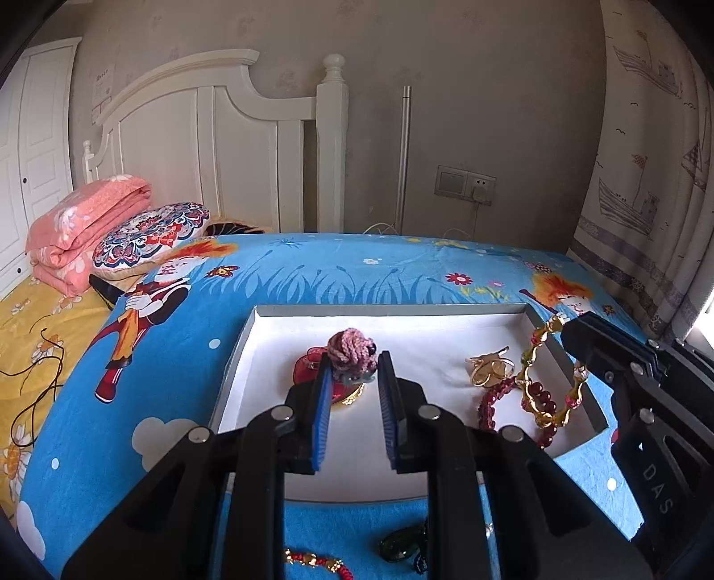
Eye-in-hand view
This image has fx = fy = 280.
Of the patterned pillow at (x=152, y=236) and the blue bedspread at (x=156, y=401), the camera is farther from the patterned pillow.
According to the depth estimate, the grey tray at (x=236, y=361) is 0.197 meters from the camera.
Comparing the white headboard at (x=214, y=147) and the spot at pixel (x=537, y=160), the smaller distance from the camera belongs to the spot at pixel (x=537, y=160).
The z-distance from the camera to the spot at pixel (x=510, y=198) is 0.693 meters.
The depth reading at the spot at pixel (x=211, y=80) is 0.603 meters.
